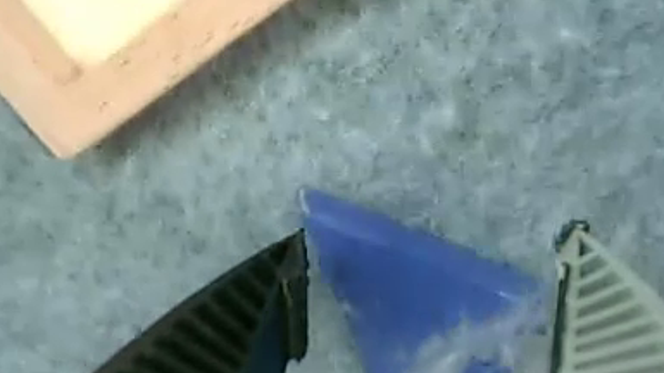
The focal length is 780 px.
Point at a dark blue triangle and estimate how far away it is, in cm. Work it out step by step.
Position in the image: (387, 287)
Edge pixels: (358, 344), (516, 271)
Apparent size = √((516 - 358)² + (344 - 271)²) = 174 px
True size ≈ 3.0 cm
Depth = focal length · true size / apparent size = 780 · 3.0 / 174 = 13.4 cm
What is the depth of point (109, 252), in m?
0.141
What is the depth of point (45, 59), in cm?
12.4
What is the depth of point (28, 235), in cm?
14.1
